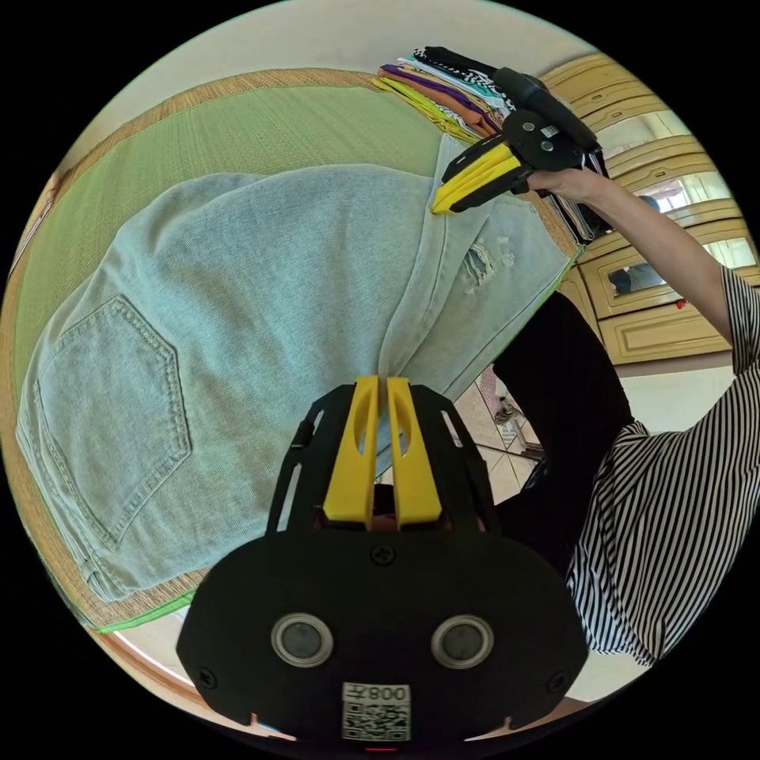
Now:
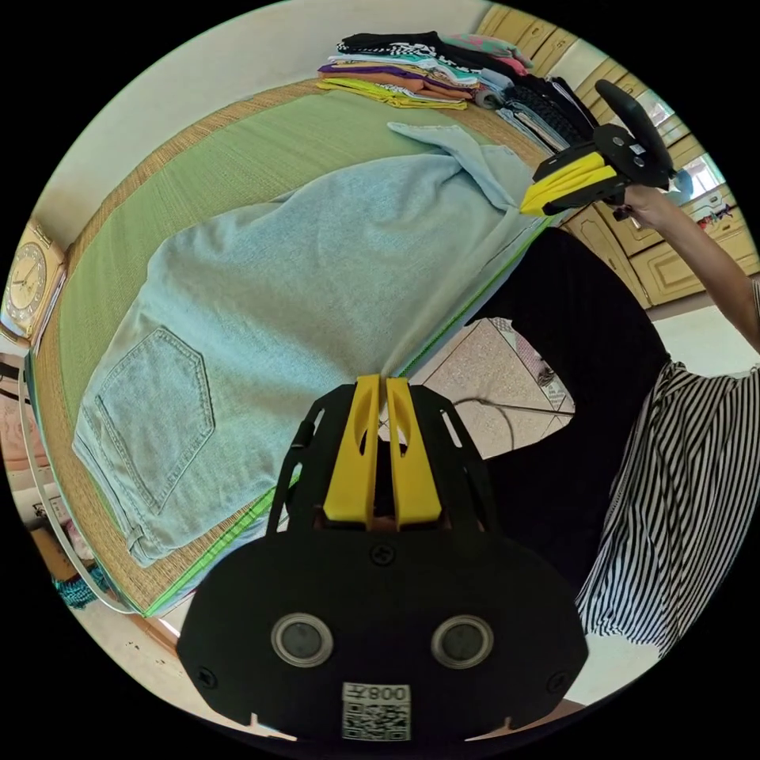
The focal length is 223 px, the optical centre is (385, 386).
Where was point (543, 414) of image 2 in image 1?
[495, 452]
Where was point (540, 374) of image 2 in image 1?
[497, 413]
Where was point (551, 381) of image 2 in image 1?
[507, 420]
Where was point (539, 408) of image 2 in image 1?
[492, 446]
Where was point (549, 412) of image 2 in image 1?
[499, 451]
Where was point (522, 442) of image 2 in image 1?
hidden
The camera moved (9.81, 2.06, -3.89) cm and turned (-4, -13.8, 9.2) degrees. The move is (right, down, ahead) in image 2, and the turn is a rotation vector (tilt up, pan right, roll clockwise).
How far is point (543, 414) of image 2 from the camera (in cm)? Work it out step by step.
Match in image 1: (495, 452)
Lens distortion: too large to triangulate
Estimated depth ≈ 117.1 cm
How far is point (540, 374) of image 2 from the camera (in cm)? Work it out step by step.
Match in image 1: (497, 413)
Lens distortion: too large to triangulate
Estimated depth ≈ 113.1 cm
